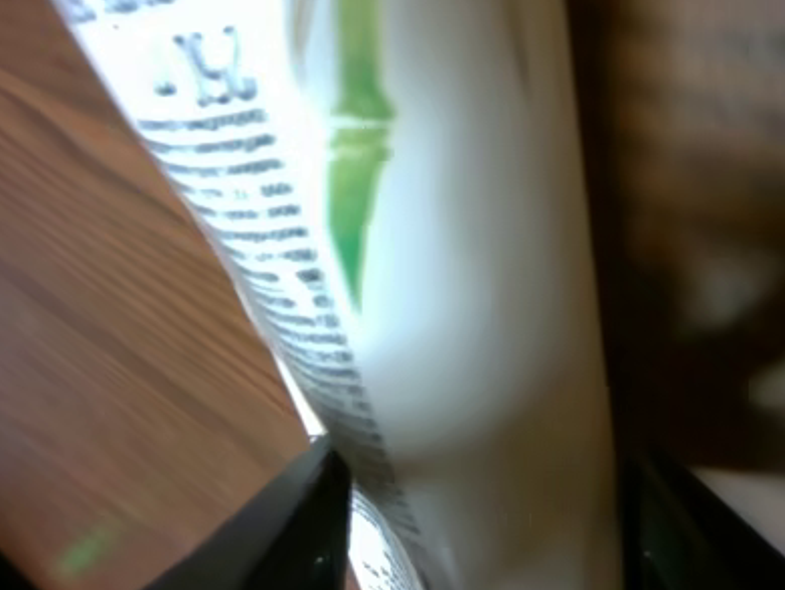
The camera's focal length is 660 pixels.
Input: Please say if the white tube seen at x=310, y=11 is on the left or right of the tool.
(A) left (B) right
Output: A
